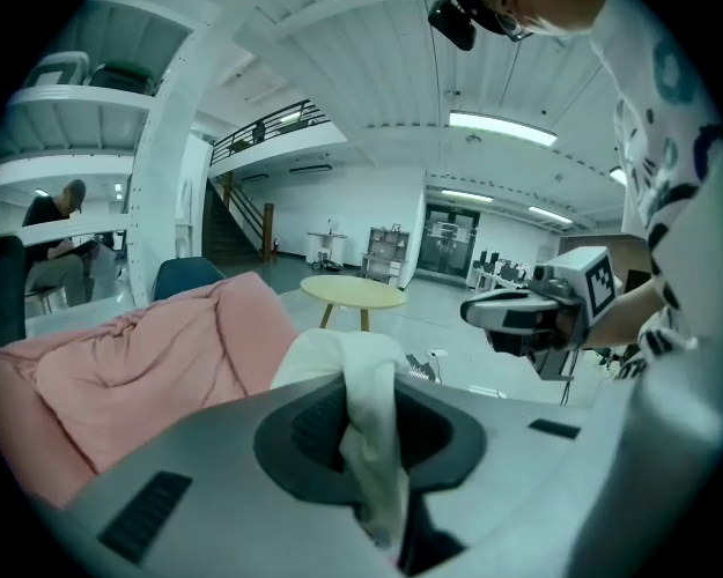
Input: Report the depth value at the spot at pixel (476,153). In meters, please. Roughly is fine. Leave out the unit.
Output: 2.24
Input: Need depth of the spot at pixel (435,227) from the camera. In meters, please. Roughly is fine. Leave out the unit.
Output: 5.55
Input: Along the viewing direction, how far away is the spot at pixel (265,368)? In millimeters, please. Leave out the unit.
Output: 328
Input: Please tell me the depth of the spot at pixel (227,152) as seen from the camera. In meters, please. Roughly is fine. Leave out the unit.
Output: 3.72
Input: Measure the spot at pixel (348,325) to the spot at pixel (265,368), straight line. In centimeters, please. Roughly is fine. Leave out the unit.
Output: 173
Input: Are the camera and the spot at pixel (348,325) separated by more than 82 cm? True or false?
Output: True
